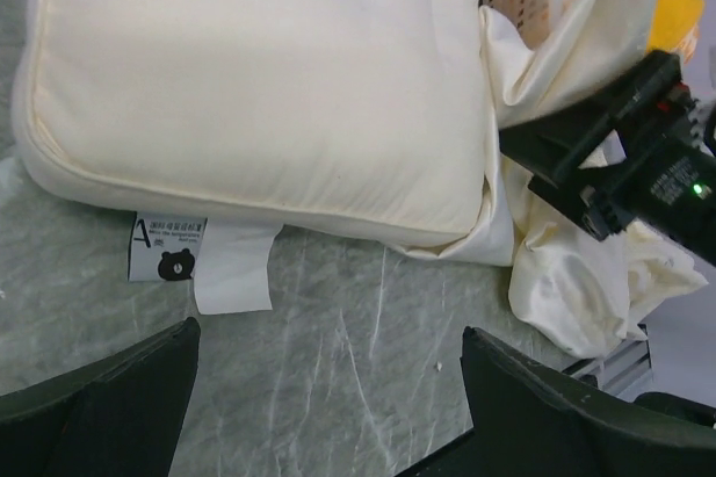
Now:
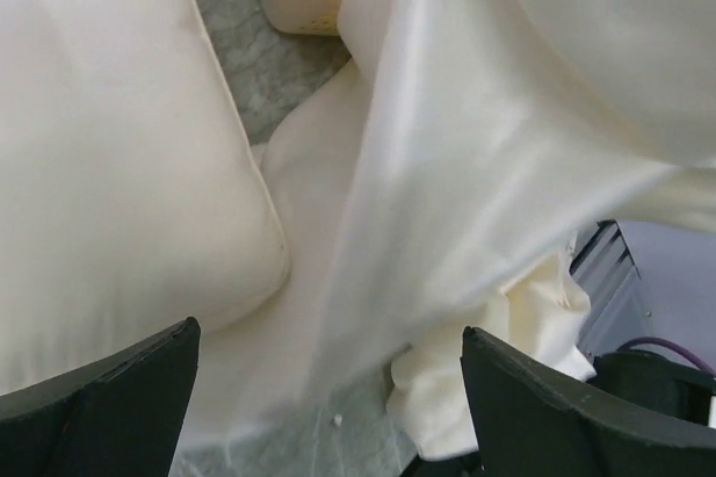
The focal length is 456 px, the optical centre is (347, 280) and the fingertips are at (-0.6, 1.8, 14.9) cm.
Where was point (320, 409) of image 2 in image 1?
[432, 351]
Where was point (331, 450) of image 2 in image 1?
[429, 386]
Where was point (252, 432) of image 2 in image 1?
[390, 341]
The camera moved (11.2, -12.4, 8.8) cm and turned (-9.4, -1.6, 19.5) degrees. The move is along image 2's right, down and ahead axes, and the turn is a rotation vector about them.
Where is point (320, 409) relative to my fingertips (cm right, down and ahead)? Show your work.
Same point in image 1: (432, 351)
Lens distortion: small
With the camera's turn undone = (432, 351) rotated by (9.4, 1.6, -19.5) degrees = (451, 243)
Disparity in y = 243 - 409 = -166 px
Pixels from centre = 243 - 280 = -37 px
Depth = (focal length * move down - pixels from centre * move ahead) / disparity = (456 * (-12.4) - (-37) * 8.8) / (-166) = (-5654.4 - (-325.6)) / (-166) = -5328.8 / (-166) = 32.1 cm
Right of the camera = (x - centre x) * depth / focal length = (320 - 347) * 32.1 / 456 = -1.9 cm
Down from the camera = (y - centre y) * depth / focal length = (409 - 280) * 32.1 / 456 = 9.1 cm
From the fingertips = (right, down, depth) - fingertips = (-1.9, 9.1, 32.1) - (-0.6, 1.8, 14.9) = (-1.3, 7.3, 17.2) cm
If I closed now, would that point be between the fingertips? no
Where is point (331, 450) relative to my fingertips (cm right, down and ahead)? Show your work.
Same point in image 1: (429, 386)
Lens distortion: small
With the camera's turn undone = (429, 386) rotated by (9.4, 1.6, -19.5) degrees = (458, 276)
Disparity in y = 276 - 450 = -174 px
Pixels from centre = 276 - 280 = -4 px
Depth = (focal length * move down - pixels from centre * move ahead) / disparity = (456 * (-12.4) - (-4) * 8.8) / (-174) = (-5654.4 - (-35.2)) / (-174) = -5619.2 / (-174) = 32.3 cm
Right of the camera = (x - centre x) * depth / focal length = (331 - 347) * 32.3 / 456 = -1.1 cm
Down from the camera = (y - centre y) * depth / focal length = (450 - 280) * 32.3 / 456 = 12.0 cm
From the fingertips = (right, down, depth) - fingertips = (-1.1, 12.0, 32.3) - (-0.6, 1.8, 14.9) = (-0.5, 10.2, 17.4) cm
If I closed now, would that point be between the fingertips? no
